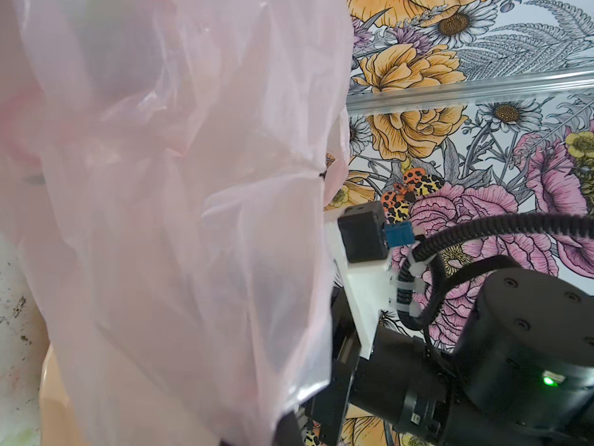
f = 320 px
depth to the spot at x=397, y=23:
63.7 cm
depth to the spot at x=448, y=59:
73.5 cm
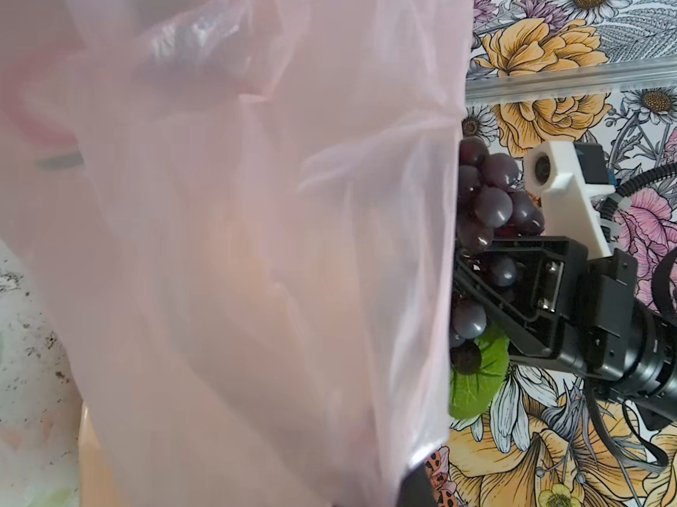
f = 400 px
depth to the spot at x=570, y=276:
21.8 cm
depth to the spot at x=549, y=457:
72.0 cm
